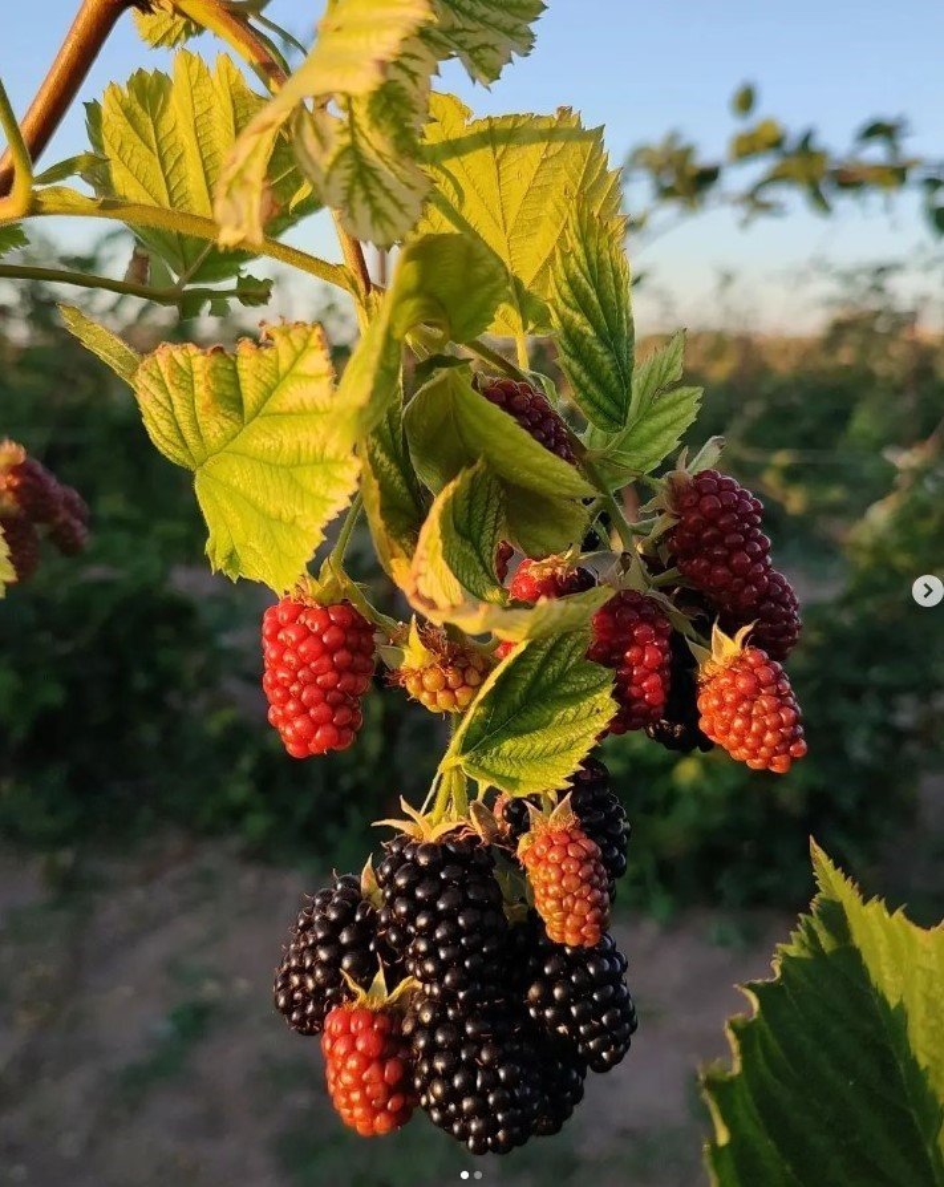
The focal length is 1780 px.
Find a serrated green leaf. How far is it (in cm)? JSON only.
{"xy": [256, 444], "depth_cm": 28.7}
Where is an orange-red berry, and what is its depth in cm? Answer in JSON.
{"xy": [316, 673], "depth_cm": 31.6}
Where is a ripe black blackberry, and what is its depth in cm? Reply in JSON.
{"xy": [445, 915], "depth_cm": 30.3}
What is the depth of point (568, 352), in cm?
31.0
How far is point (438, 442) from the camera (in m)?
0.27
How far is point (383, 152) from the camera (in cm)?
24.6
